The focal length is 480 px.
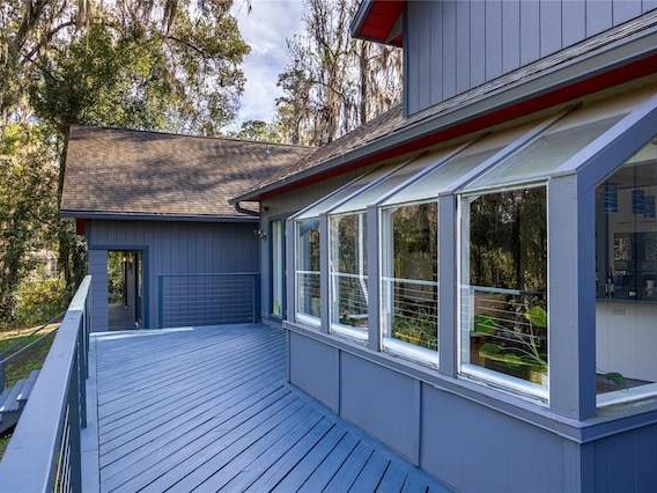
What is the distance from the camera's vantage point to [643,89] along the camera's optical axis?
8.69 feet

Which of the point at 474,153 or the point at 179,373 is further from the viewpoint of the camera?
the point at 179,373

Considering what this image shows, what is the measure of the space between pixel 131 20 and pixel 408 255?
49.6ft

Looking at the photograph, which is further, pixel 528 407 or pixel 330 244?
pixel 330 244

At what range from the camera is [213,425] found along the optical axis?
3978 mm

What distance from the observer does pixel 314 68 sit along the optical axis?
1733 centimetres

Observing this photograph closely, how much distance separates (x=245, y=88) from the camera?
18805mm

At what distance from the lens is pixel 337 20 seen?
16.3m

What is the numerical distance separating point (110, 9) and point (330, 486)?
16868 mm

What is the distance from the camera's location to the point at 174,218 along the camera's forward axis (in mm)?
9165

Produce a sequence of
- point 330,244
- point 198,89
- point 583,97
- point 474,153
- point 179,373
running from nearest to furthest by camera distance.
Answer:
1. point 583,97
2. point 474,153
3. point 330,244
4. point 179,373
5. point 198,89

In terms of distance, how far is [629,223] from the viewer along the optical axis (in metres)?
2.71

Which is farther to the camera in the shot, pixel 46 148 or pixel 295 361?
pixel 46 148

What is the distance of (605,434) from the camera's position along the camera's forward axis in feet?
7.00

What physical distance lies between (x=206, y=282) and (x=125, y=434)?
5997mm

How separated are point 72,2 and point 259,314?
1230cm

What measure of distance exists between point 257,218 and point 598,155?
8242 millimetres

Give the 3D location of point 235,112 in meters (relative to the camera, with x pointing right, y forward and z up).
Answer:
(-3.74, 19.18, 5.37)

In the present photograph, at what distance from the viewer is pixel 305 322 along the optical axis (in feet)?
16.2

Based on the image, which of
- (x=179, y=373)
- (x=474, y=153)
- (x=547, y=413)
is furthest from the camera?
(x=179, y=373)

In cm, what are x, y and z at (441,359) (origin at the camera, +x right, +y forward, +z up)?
(69, 294, -69)

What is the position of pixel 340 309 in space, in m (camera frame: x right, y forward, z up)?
(0.11, 4.34, -0.57)

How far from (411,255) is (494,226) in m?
1.02
